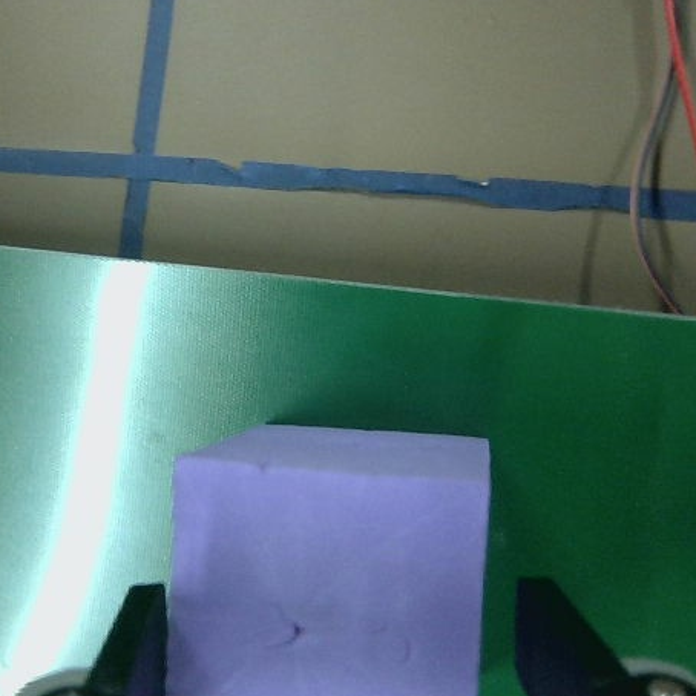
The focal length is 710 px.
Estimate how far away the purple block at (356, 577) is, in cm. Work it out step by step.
True size ≈ 5.9 cm
Edge pixels: (174, 569), (482, 583)
Apparent size = √((482 − 174)² + (583 − 569)²) = 308 px
Distance = focal length × true size ÷ apparent size = 710 × 5.9 ÷ 308 = 13.6 cm
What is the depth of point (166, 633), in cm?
14.5
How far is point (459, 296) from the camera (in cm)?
17.8
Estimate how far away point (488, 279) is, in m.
0.24
